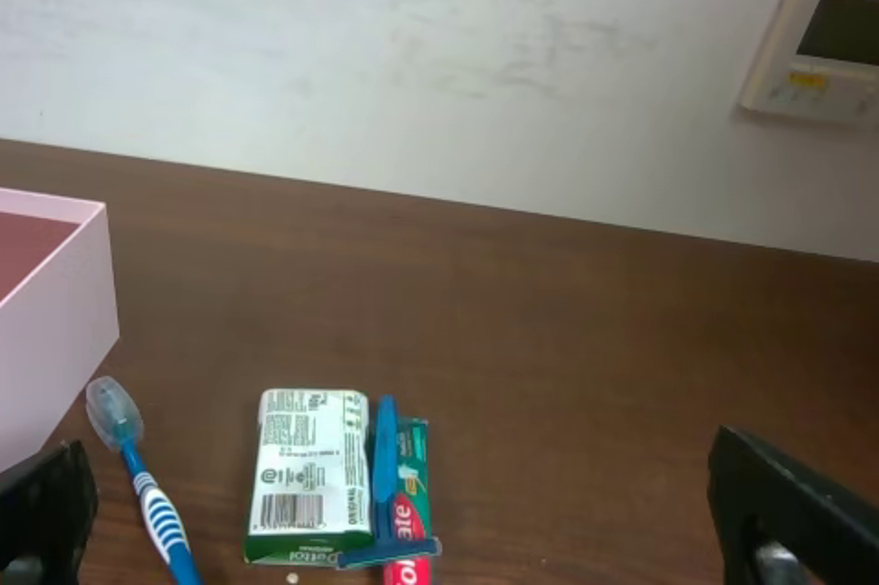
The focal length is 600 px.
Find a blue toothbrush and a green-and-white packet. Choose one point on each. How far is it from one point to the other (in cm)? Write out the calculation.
Blue toothbrush: at (147, 483), depth ≈ 26.6 cm
Green-and-white packet: at (307, 477), depth ≈ 26.0 cm
Offset in the image plane ≈ 7.3 cm
Depth offset = 26.6 - 26.0 = 0.6 cm
Total distance = √(offset in the image plane² + depth offset²) = √(7.3² + 0.6²) = 7.3 cm
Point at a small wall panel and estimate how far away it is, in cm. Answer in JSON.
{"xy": [843, 43], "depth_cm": 52.9}
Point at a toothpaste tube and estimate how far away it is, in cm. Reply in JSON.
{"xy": [411, 521], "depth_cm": 25.3}
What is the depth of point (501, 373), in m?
0.391
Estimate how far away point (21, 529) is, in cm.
7.1
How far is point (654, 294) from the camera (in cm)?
51.3
